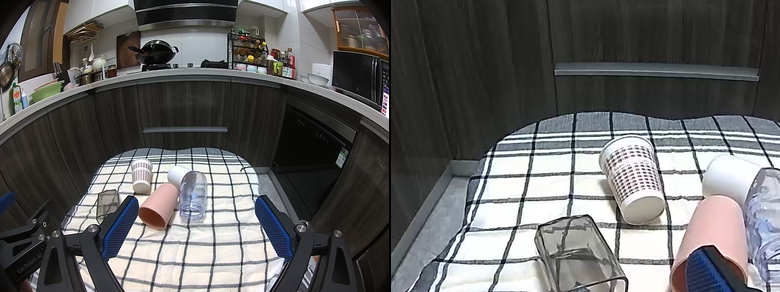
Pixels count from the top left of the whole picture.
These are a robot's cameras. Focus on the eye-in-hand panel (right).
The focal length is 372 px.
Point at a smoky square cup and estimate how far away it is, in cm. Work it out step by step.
Position in the image: (580, 268)
Endpoints: (546, 277), (617, 258)
Size in the image = √((617 − 546)² + (277 − 258)²) = 73 px
Real size ≈ 6.6 cm
Depth = focal length × real size / size in the image = 372 × 6.6 / 73 = 33.6 cm
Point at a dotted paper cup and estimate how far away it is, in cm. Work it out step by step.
Position in the image: (633, 178)
Endpoints: (610, 189), (658, 169)
Size in the image = √((658 − 610)² + (189 − 169)²) = 52 px
Real size ≈ 6.2 cm
Depth = focal length × real size / size in the image = 372 × 6.2 / 52 = 44.4 cm
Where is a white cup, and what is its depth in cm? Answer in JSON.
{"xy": [728, 176], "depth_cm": 39.2}
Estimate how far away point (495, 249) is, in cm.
41.3
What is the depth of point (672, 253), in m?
0.378
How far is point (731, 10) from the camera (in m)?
0.839
